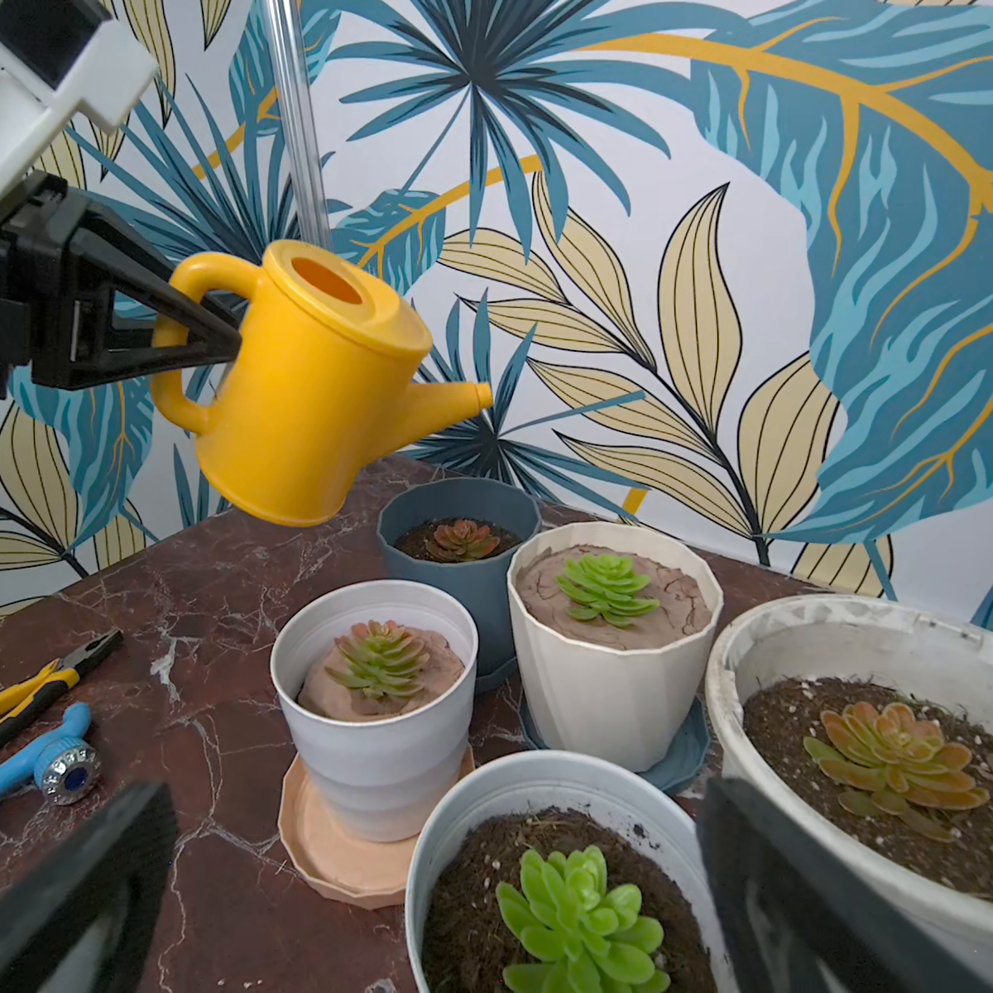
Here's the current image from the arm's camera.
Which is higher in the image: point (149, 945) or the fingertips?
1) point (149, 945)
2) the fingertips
2

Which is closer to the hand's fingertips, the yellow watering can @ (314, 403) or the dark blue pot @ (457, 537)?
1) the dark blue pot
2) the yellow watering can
2

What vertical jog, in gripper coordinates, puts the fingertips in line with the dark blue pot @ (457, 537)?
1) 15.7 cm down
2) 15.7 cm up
1

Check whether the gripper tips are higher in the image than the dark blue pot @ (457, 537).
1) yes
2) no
2

